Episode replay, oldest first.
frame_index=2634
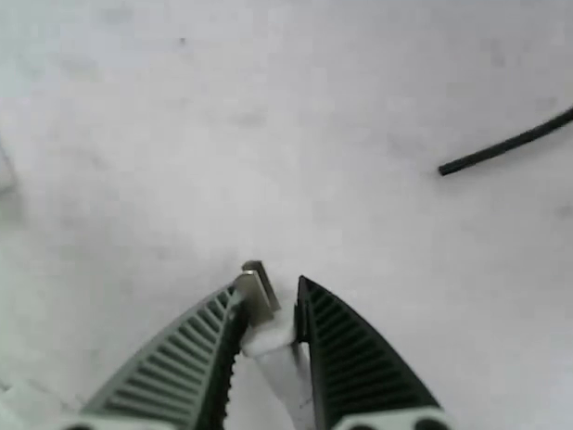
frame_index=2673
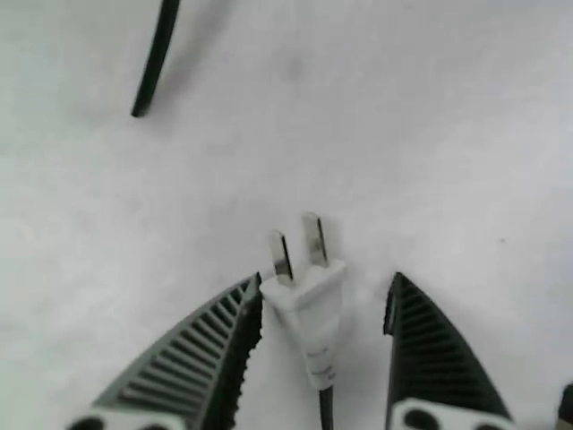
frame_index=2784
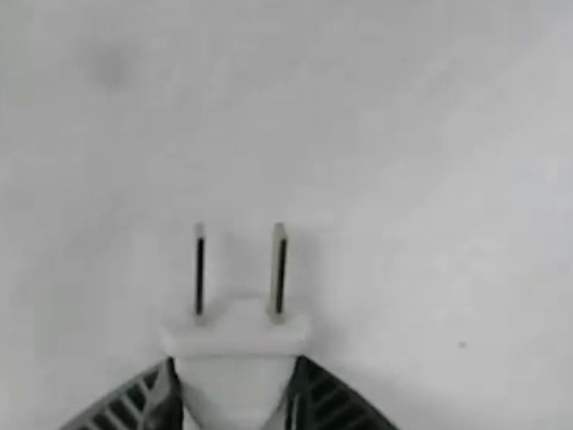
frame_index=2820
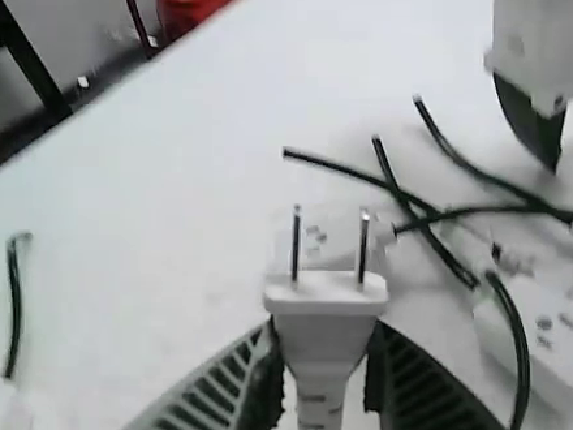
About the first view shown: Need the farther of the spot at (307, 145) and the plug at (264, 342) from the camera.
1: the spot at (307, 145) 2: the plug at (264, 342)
1: the spot at (307, 145)
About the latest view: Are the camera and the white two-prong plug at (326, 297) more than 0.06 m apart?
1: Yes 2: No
1: Yes
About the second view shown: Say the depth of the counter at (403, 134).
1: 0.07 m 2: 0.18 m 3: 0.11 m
3: 0.11 m
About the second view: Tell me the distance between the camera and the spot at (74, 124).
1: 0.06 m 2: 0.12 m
2: 0.12 m
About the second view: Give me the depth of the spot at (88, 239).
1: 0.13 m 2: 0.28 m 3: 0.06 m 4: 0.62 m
1: 0.13 m
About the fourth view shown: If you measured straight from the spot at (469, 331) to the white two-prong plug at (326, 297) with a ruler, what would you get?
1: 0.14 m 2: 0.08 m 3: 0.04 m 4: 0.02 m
1: 0.14 m
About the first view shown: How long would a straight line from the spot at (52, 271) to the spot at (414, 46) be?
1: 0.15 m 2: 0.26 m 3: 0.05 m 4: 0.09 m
1: 0.15 m
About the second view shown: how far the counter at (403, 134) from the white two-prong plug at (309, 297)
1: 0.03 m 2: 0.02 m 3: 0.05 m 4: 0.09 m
3: 0.05 m
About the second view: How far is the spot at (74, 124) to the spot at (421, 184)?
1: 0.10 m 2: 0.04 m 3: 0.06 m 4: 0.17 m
1: 0.10 m
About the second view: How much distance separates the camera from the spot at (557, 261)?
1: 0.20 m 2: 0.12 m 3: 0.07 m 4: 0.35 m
2: 0.12 m
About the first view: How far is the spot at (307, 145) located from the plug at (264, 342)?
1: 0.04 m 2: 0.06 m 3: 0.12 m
2: 0.06 m
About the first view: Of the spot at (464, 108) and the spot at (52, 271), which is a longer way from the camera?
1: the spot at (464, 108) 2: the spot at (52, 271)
2: the spot at (52, 271)
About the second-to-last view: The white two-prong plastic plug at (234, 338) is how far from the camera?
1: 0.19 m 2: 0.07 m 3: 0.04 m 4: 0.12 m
4: 0.12 m
